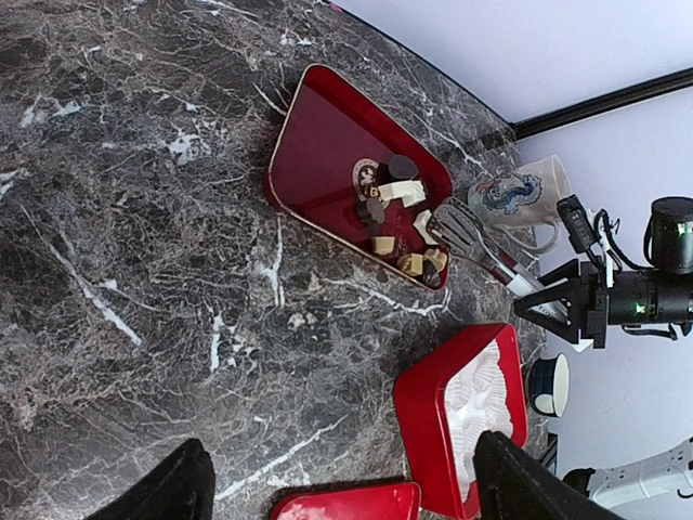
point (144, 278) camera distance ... 218 millimetres
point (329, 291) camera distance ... 318 millimetres
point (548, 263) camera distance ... 718 millimetres
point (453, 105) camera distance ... 543 millimetres
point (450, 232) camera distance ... 367 millimetres
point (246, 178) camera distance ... 280 millimetres
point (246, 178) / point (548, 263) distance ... 690 millimetres
